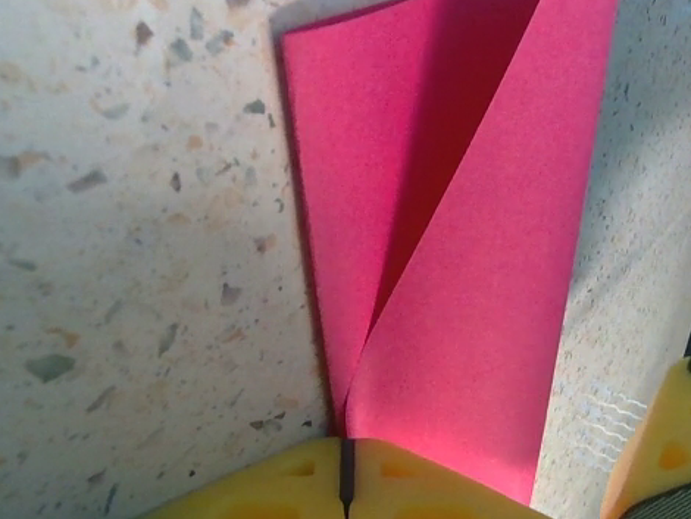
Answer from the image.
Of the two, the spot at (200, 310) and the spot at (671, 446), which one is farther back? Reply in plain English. The spot at (671, 446) is the more distant one.
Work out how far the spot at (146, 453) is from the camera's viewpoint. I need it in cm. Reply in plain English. The camera is 6.5cm from the spot at (146, 453).
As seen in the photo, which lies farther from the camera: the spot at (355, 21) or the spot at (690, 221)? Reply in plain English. The more distant is the spot at (690, 221).
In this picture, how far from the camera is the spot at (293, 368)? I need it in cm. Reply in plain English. That's 8.1cm.
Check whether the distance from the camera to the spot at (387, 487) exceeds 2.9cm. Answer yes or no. yes
